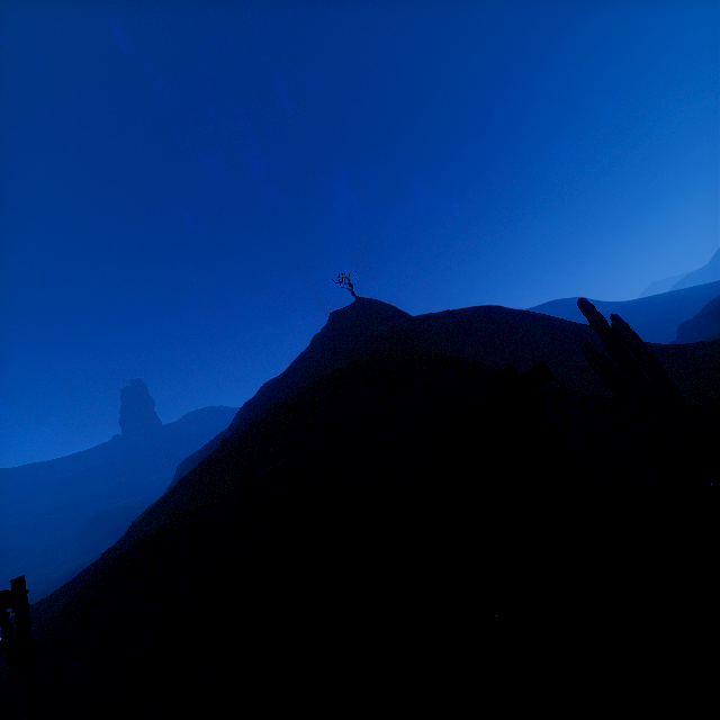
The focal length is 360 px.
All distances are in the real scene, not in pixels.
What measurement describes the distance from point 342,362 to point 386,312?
15.2m

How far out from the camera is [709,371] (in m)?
16.0

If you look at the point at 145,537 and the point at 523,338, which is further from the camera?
the point at 523,338

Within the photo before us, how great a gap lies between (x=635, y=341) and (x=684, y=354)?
51.7 ft

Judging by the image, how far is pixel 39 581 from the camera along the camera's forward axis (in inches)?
2798

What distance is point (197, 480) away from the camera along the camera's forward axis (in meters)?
17.7

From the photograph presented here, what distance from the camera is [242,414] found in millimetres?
50438

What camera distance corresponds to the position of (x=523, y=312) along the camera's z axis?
3058cm

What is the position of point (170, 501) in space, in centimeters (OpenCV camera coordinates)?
(-1170, 871, 2222)

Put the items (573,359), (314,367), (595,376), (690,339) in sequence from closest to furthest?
(595,376)
(573,359)
(314,367)
(690,339)

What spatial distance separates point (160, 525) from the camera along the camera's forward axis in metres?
11.8

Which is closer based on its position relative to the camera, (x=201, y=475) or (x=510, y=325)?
(x=201, y=475)

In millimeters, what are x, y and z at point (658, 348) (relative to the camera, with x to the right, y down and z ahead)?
(19731, -780, 23781)

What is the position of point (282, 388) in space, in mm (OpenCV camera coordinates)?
(-8001, 2978, 37375)

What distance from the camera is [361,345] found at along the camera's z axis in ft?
81.5

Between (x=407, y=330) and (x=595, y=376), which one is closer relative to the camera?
(x=595, y=376)

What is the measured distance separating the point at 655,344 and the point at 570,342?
18.7 ft

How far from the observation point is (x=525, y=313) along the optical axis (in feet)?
99.8

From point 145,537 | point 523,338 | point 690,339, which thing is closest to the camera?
point 145,537

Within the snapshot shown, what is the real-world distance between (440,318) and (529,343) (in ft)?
22.7

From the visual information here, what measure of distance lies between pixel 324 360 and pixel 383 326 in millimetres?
6405

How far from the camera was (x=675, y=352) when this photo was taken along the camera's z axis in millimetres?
20484

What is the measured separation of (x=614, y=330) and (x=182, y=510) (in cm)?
1903
